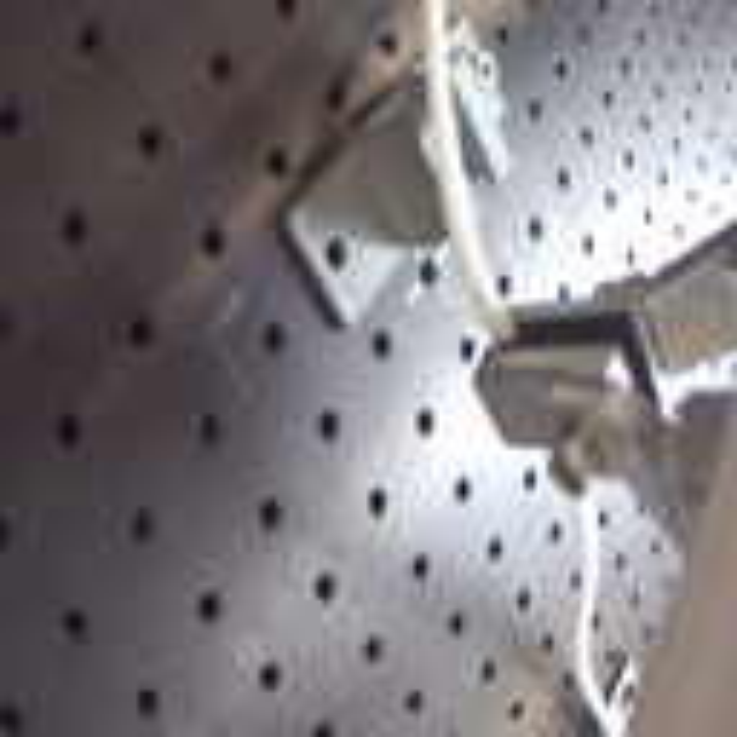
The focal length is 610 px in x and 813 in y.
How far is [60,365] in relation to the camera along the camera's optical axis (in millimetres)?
120

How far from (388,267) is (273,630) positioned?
0.080 meters

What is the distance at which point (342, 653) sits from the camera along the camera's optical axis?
166mm

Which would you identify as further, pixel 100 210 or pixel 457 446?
pixel 457 446

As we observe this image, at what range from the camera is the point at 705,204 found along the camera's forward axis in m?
0.298

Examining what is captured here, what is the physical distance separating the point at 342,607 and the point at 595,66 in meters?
0.191

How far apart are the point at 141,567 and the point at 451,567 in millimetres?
99

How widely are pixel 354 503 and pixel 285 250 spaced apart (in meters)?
0.056

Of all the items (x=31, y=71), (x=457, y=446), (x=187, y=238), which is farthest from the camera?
(x=457, y=446)

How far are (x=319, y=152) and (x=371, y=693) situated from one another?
0.389 feet

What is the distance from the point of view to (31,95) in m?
0.113

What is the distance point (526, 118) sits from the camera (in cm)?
20.5

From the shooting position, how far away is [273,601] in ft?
0.502

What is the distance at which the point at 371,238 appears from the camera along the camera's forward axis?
163 mm

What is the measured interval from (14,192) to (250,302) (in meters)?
0.060

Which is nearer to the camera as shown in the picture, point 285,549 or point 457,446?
point 285,549

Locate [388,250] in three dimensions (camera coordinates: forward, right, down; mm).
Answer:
(166, 4, -25)

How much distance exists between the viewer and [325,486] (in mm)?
161

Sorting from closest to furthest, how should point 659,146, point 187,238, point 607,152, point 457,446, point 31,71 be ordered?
point 31,71, point 187,238, point 457,446, point 607,152, point 659,146

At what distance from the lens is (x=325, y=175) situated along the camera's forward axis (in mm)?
153

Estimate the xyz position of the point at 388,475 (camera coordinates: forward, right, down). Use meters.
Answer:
(0.173, 0.004, 0.022)

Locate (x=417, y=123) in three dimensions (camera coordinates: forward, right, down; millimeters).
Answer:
(139, 10, -45)

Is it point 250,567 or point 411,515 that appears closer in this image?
point 250,567
